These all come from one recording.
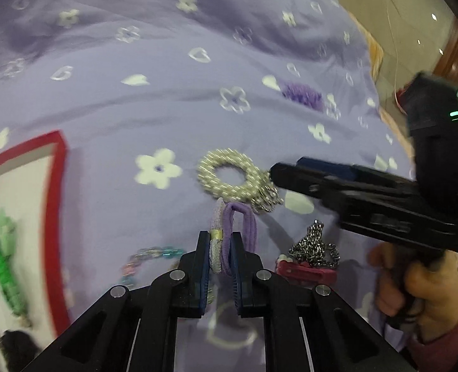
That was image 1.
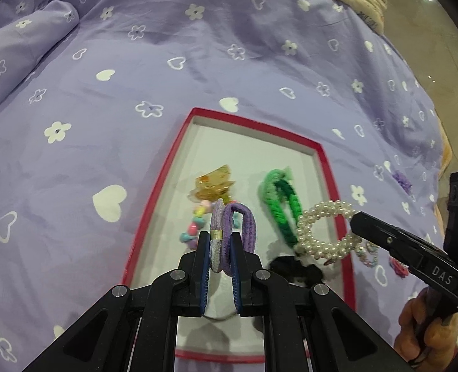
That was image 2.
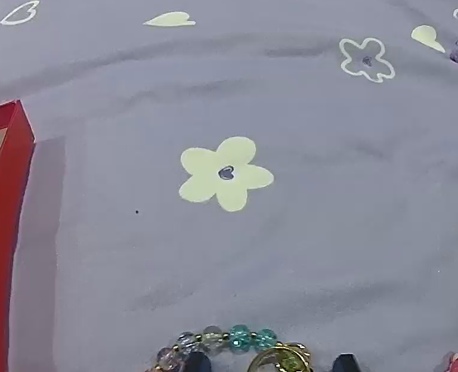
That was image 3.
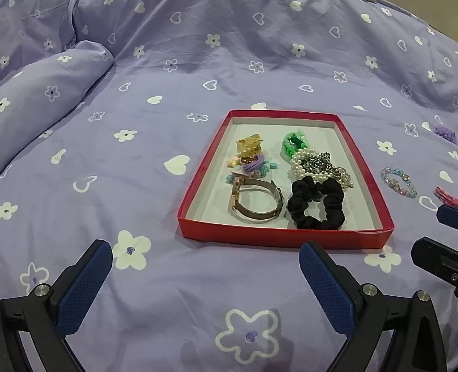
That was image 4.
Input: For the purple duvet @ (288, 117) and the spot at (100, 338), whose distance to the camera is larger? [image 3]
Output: The purple duvet @ (288, 117)
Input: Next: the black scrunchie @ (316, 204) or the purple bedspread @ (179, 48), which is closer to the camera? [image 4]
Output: The black scrunchie
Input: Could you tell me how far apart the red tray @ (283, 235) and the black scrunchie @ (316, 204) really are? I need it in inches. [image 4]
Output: 3.0 inches
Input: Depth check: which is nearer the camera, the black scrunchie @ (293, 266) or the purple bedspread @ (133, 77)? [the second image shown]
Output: The black scrunchie
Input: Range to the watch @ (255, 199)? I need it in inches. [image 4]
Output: 10.2 inches
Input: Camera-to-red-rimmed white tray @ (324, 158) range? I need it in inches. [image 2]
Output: 10.5 inches
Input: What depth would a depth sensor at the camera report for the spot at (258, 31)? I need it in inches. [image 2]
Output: 13.1 inches
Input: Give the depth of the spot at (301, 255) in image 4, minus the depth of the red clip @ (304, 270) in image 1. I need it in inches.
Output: -1.5 inches
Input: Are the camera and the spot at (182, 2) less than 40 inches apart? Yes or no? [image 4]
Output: Yes
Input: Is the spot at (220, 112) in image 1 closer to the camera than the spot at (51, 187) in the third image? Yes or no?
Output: No
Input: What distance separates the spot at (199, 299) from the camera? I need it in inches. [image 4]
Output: 5.9 inches
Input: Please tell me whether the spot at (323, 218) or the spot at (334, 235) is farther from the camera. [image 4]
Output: The spot at (323, 218)
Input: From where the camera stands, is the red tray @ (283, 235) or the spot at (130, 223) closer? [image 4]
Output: The red tray @ (283, 235)
